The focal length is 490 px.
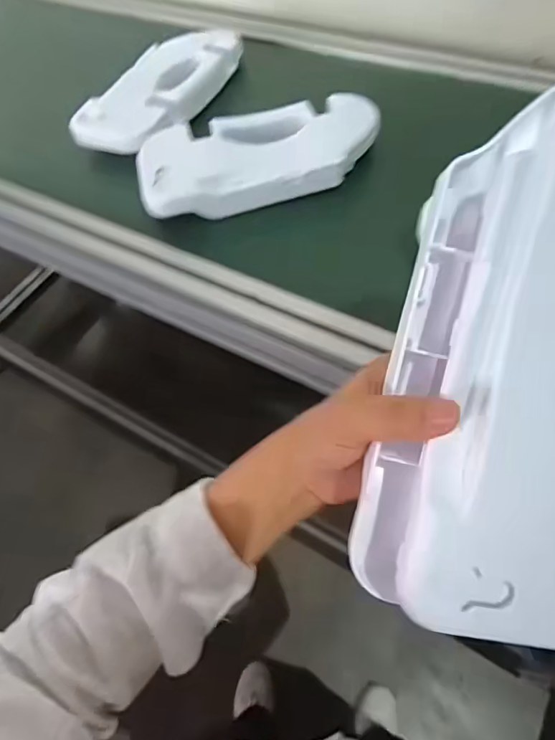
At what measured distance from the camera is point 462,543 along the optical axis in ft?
0.71

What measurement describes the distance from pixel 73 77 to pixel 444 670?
199.1 cm

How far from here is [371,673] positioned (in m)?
1.28

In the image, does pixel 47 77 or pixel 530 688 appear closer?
pixel 530 688

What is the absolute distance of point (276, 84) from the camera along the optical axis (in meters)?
0.68

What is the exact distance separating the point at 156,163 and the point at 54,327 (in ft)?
4.58

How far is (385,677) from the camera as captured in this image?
4.199ft

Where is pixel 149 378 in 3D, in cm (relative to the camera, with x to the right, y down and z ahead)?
(-52.6, 3.4, 202.1)

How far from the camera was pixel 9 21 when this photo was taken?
4.461 ft

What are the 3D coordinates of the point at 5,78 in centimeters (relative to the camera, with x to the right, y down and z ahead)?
(-78.2, -83.7, 141.3)

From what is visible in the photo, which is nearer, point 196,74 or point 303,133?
point 303,133

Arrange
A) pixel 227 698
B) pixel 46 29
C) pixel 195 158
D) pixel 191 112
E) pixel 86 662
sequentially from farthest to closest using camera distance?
pixel 46 29
pixel 227 698
pixel 191 112
pixel 195 158
pixel 86 662

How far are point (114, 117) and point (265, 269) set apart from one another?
271 mm

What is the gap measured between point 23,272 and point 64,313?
22.5 cm

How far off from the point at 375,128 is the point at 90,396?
1311mm

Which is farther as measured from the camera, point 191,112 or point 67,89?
point 67,89

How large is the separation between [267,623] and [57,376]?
955 millimetres

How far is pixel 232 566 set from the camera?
0.28 metres

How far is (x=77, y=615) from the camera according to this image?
272 mm

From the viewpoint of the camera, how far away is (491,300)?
0.21 meters

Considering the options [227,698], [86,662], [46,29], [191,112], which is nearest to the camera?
[86,662]

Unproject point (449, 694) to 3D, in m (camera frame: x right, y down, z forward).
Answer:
(0.439, 0.829, 1.258)

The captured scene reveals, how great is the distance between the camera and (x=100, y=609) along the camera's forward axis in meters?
0.27
